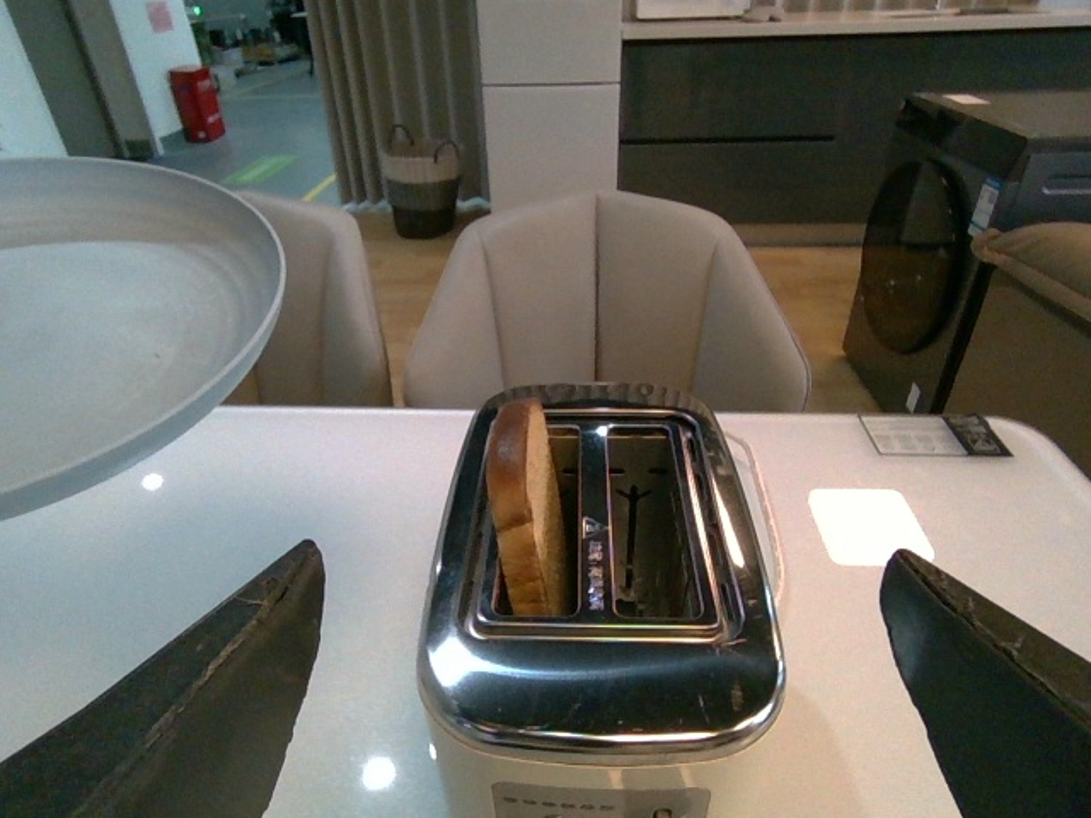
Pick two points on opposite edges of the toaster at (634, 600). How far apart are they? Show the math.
Physical span ~ 15.4 cm
Endpoints: (427, 600), (773, 600)
Span in the image = 773 - 427 = 346 px
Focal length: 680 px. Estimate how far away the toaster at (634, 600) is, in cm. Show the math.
Distance = focal length * physical span / span in the image = 680 * 15.4 / 346 = 30.3 cm
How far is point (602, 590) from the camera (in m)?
0.30
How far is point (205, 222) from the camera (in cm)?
29.0
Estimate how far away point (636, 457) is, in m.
0.42
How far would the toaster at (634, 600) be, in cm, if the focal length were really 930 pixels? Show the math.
Distance = focal length * physical span / span in the image = 930 * 15.4 / 346 = 41.4 cm
